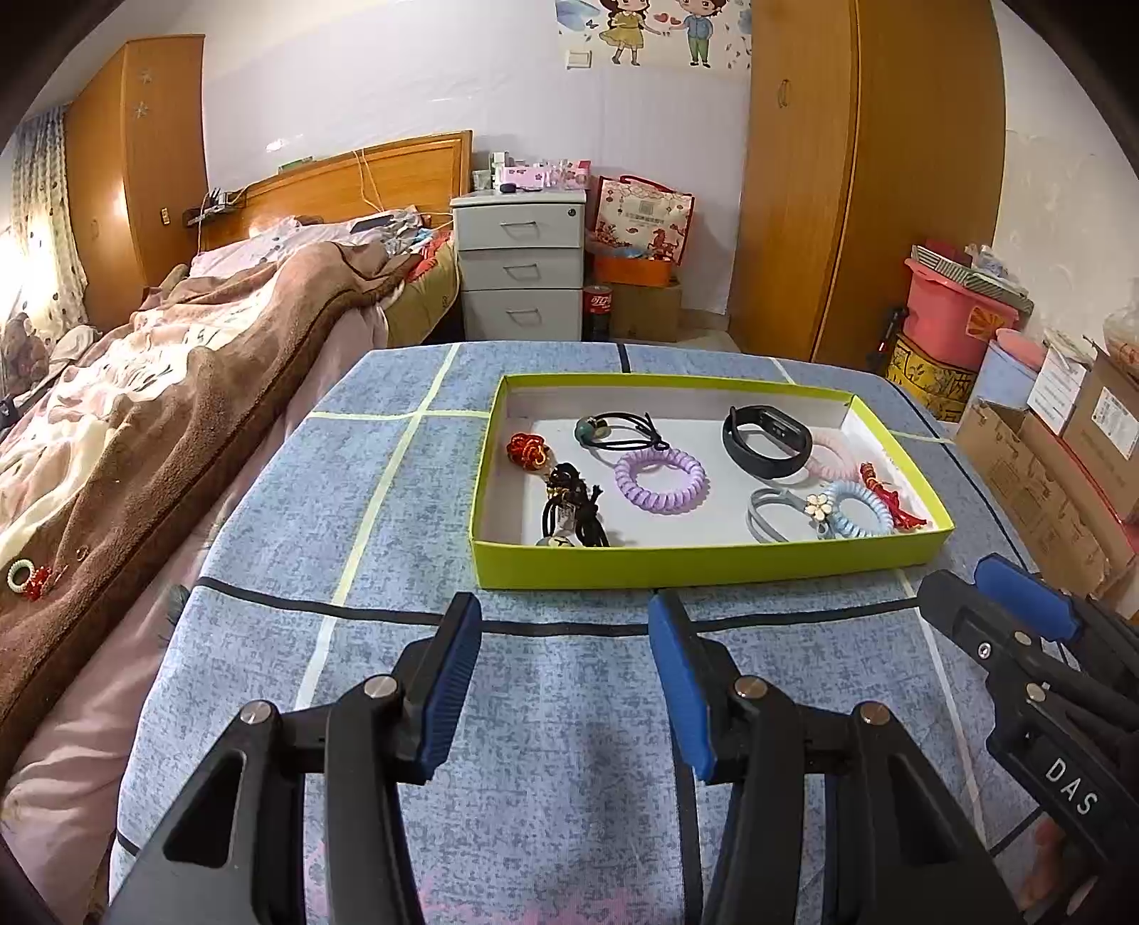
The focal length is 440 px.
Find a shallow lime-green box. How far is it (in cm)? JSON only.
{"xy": [658, 551], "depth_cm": 17.9}
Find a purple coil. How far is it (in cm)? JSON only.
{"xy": [670, 502], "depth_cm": 23.4}
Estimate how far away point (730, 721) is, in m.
0.07
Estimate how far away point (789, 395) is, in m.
0.29
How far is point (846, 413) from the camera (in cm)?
30.0
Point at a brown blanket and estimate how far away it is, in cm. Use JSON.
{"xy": [243, 383], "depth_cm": 50.3}
